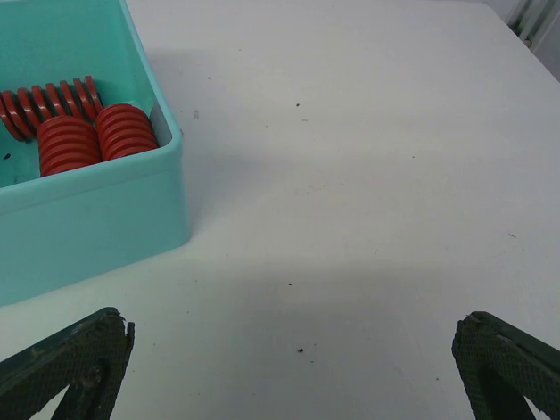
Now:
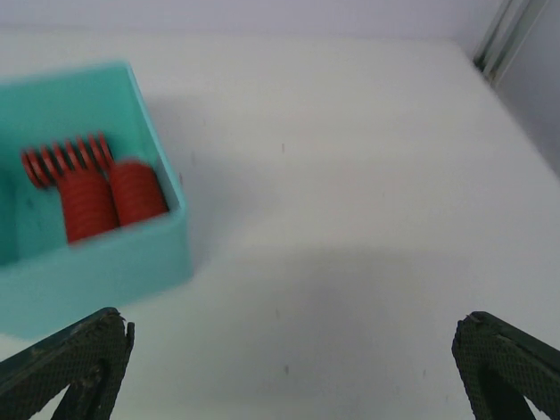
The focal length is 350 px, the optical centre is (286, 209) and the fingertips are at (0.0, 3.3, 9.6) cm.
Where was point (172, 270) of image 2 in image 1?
[164, 227]
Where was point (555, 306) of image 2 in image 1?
out of view
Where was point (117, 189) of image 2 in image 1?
[103, 131]
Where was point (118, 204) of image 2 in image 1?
[103, 146]
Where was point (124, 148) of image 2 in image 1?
[117, 97]
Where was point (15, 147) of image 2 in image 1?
out of view
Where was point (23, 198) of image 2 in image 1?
[2, 152]
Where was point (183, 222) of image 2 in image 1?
[176, 154]
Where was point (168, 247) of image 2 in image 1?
[156, 189]
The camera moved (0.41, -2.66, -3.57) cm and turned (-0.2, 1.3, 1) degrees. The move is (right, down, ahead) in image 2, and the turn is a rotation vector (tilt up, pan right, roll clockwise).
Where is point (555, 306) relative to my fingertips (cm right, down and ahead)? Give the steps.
In image 1: out of view, so can't triangulate
Depth ≈ 22.0 cm
Right of the camera ≈ 17.1 cm
Down from the camera ≈ 6.2 cm
From the fingertips = (right, down, depth) - fingertips = (17.1, 6.2, 22.0) - (0.0, 3.3, 9.6) = (17.1, 2.9, 12.4) cm
Is that point where the fingertips would close? no
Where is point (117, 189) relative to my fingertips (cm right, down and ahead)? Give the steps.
In image 1: (103, 131)
Lens distortion: small
With the camera's turn undone = (103, 131) rotated by (0.2, -1.3, -1) degrees = (91, 132)
Shift in y = 132 - 189 = -57 px
Pixels from centre = 132 - 209 = -77 px
Depth = (focal length * move down - pixels from centre * move ahead) / shift = (350 * (-2.66) - (-77) * (-3.57)) / (-57) = (-931 - 274.89) / (-57) = -1205.89 / (-57) = 21.2 cm
Right of the camera = (x - centre x) * depth / focal length = (117 - 286) * 21.2 / 350 = -10.2 cm
Down from the camera = (y - centre y) * depth / focal length = (189 - 209) * 21.2 / 350 = -1.2 cm
From the fingertips = (right, down, depth) - fingertips = (-10.2, -1.2, 21.2) - (0.0, 3.3, 9.6) = (-10.2, -4.5, 11.6) cm
Is that point where the fingertips would close? no
